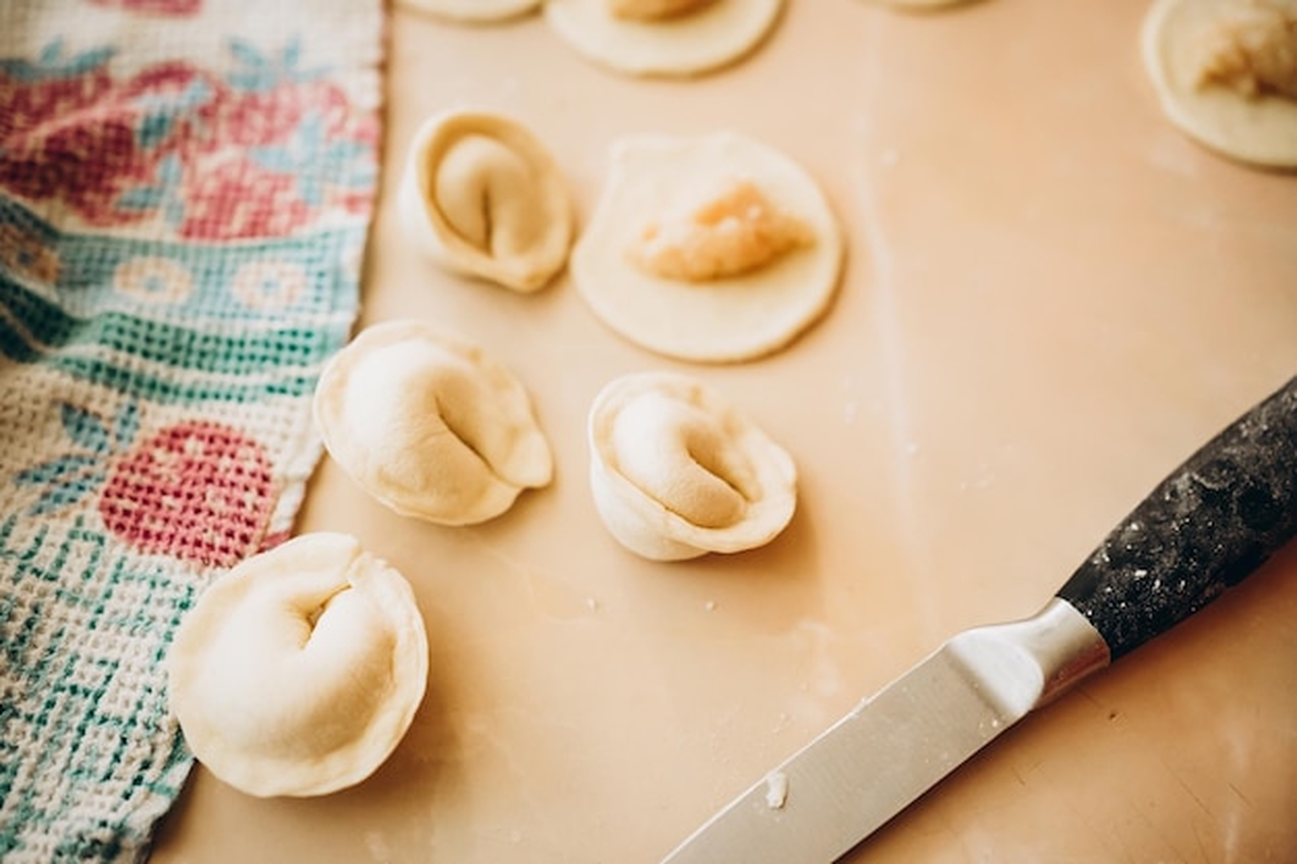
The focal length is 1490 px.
### From the camera's point of view, which is nearer: the surface at (104, 164) or the surface at (1063, 624)?
surface at (1063, 624)

### How far from the camera would you say the pelmeni dumpling at (299, 668) is in mm?
259

### Any idea how far the surface at (792, 487) is from the pelmeni dumpling at (299, 668) in mm?
102

### What's the depth of the surface at (792, 487) in this frame in mm?
297

### Let me check the distance from the surface at (860, 34) to the surface at (1063, 624). Use mm.
164

### How far away from the viewer does the surface at (860, 34) sit in mm?
365

